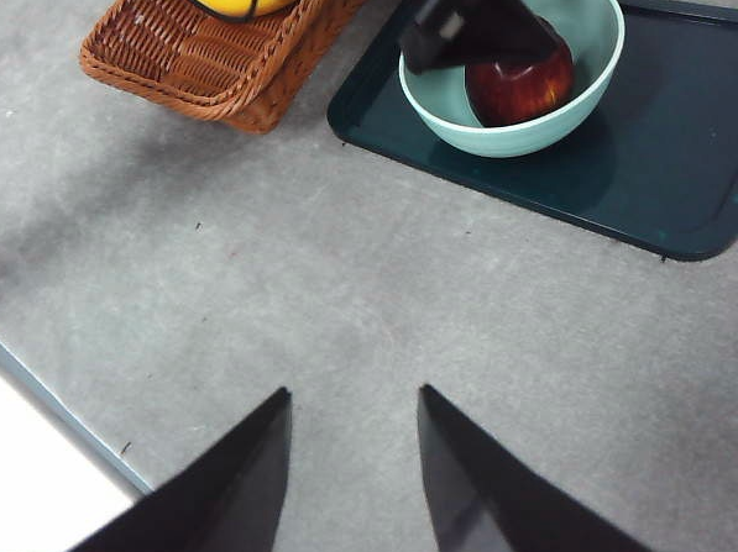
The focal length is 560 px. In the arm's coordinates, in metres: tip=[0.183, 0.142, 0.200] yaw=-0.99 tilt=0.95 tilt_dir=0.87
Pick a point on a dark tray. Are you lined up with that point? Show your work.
Dark tray: at (645, 174)
Going straight down, the gripper lands at: (490, 509)
Offset right in the picture ≈ 0.105 m
Offset up in the picture ≈ 0.167 m
Picture right, in the arm's axes = (cos(yaw), sin(yaw)) = (cos(-0.99), sin(-0.99)) = (0.549, -0.836)
Picture up, in the arm's axes = (-sin(yaw), cos(yaw)) = (0.836, 0.549)
Move = offset right × picture right + offset up × picture up = 0.105 × (0.549, -0.836) + 0.167 × (0.836, 0.549) = (0.197, 0.004) m
Goal = tip + move = (0.183, 0.142) + (0.197, 0.004) = (0.380, 0.146) m
Length of the move = √(0.197² + 0.004²) = 0.197 m
Lined up (within 0.02 m)? 0.197 ≥ 0.02, so no
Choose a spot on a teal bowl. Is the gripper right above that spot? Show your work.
Teal bowl: at (577, 4)
Going straight down, the gripper lands at: (490, 509)
Offset right in the picture ≈ 0.088 m
Offset up in the picture ≈ 0.256 m
Picture right, in the arm's axes = (cos(yaw), sin(yaw)) = (cos(-0.99), sin(-0.99)) = (0.549, -0.836)
Picture up, in the arm's axes = (-sin(yaw), cos(yaw)) = (0.836, 0.549)
Move = offset right × picture right + offset up × picture up = 0.088 × (0.549, -0.836) + 0.256 × (0.836, 0.549) = (0.262, 0.067) m
Goal = tip + move = (0.183, 0.142) + (0.262, 0.067) = (0.445, 0.209) m
Length of the move = √(0.262² + 0.067²) = 0.270 m
Lined up (within 0.02 m)? 0.270 ≥ 0.02, so no
